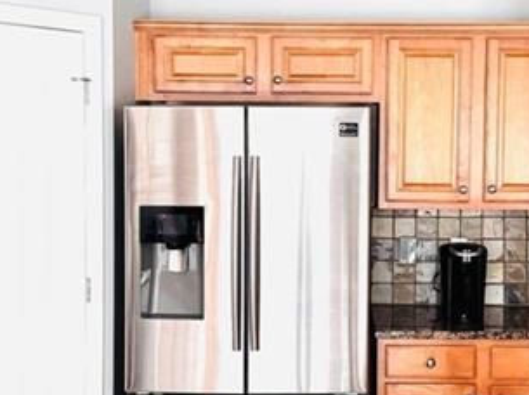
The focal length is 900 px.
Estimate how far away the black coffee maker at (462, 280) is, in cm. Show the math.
Edges: (462, 240), (462, 331)
Physical size ≈ 39.2 cm
Size in the image = 331 − 240 = 91 px
Distance from the camera = focal length × physical size / size in the image = 900 × 39.2 / 91 = 387.7 cm
